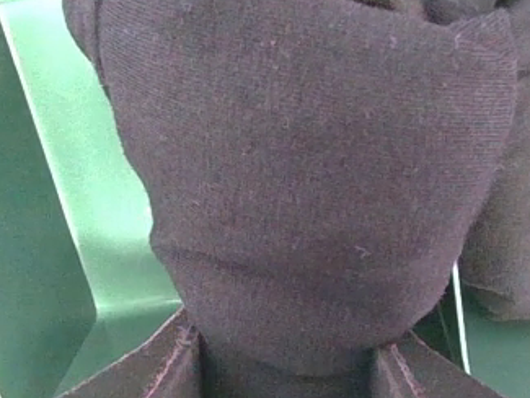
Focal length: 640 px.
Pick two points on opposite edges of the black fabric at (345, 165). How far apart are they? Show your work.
Actual size ≈ 6.0 cm
Edges: (152, 232), (513, 108)
Size in pixels = √((513 - 152)² + (232 - 108)²) = 382 px
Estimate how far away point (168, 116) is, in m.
0.092
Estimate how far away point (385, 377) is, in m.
0.097
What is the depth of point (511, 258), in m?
0.214
